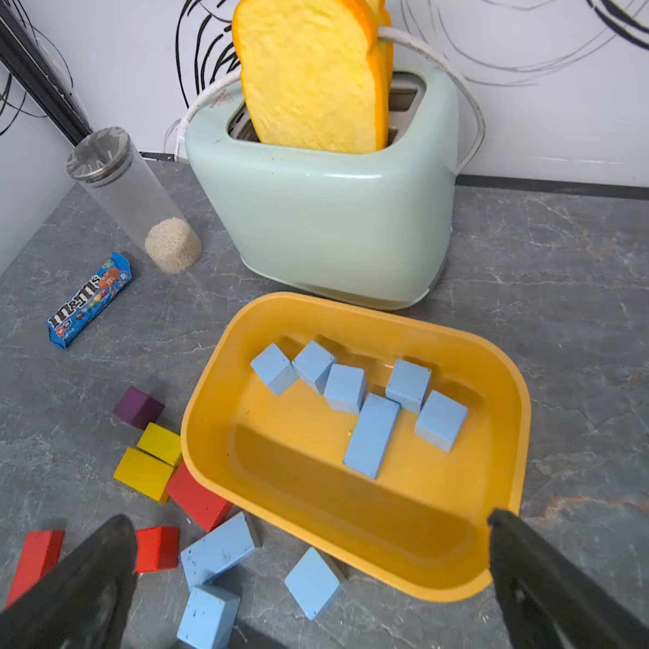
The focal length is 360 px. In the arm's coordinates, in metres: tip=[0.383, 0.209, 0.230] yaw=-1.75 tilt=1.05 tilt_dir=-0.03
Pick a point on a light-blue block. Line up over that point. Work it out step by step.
Light-blue block: pixel (373, 429)
Going straight down, the gripper lands at: (376, 554)
Gap right in the image ≈ 0.002 m
Gap up in the image ≈ 0.085 m
Image right, in the arm's axes = (cos(yaw), sin(yaw)) = (cos(-1.75), sin(-1.75)) = (-0.178, -0.984)
Image up, in the arm's axes = (-sin(yaw), cos(yaw)) = (0.984, -0.178)
Move = gap right × image right + gap up × image up = 0.002 × (-0.178, -0.984) + 0.085 × (0.984, -0.178) = (0.083, -0.017) m
Target = tip + move = (0.383, 0.209) + (0.083, -0.017) = (0.466, 0.192) m
Distance to move = √(0.083² + (-0.017)²) = 0.085 m
Lined up before the move (within 0.02 m)? 0.085 ≥ 0.02, so no
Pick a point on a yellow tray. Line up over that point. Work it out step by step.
Yellow tray: pixel (403, 523)
Going straight down, the gripper lands at: (376, 554)
Gap right in the image ≈ 0.018 m
Gap up in the image ≈ 0.020 m
Image right, in the arm's axes = (cos(yaw), sin(yaw)) = (cos(-1.75), sin(-1.75)) = (-0.178, -0.984)
Image up, in the arm's axes = (-sin(yaw), cos(yaw)) = (0.984, -0.178)
Move = gap right × image right + gap up × image up = 0.018 × (-0.178, -0.984) + 0.020 × (0.984, -0.178) = (0.016, -0.021) m
Target = tip + move = (0.383, 0.209) + (0.016, -0.021) = (0.399, 0.188) m
Distance to move = √(0.016² + (-0.021)²) = 0.026 m
Lined up before the move (within 0.02 m)? 0.026 ≥ 0.02, so no
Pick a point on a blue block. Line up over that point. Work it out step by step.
Blue block: pixel (312, 580)
Going straight down, the gripper lands at: (376, 554)
Gap right in the image ≈ -0.047 m
Gap up in the image ≈ -0.014 m
Image right, in the arm's axes = (cos(yaw), sin(yaw)) = (cos(-1.75), sin(-1.75)) = (-0.178, -0.984)
Image up, in the arm's axes = (-sin(yaw), cos(yaw)) = (0.984, -0.178)
Move = gap right × image right + gap up × image up = -0.047 × (-0.178, -0.984) + (-0.014) × (0.984, -0.178) = (-0.005, 0.049) m
Target = tip + move = (0.383, 0.209) + (-0.005, 0.049) = (0.378, 0.258) m
Distance to move = √((-0.005)² + 0.049²) = 0.049 m
Lined up before the move (within 0.02 m)? 0.049 ≥ 0.02, so no
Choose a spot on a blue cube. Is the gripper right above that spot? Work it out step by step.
Blue cube: pixel (410, 377)
Going straight down, the gripper lands at: (376, 554)
Gap right in the image ≈ 0.035 m
Gap up in the image ≈ 0.118 m
Image right, in the arm's axes = (cos(yaw), sin(yaw)) = (cos(-1.75), sin(-1.75)) = (-0.178, -0.984)
Image up, in the arm's axes = (-sin(yaw), cos(yaw)) = (0.984, -0.178)
Move = gap right × image right + gap up × image up = 0.035 × (-0.178, -0.984) + 0.118 × (0.984, -0.178) = (0.110, -0.055) m
Target = tip + move = (0.383, 0.209) + (0.110, -0.055) = (0.493, 0.154) m
Distance to move = √(0.110² + (-0.055)²) = 0.123 m
Lined up (within 0.02 m)? 0.123 ≥ 0.02, so no
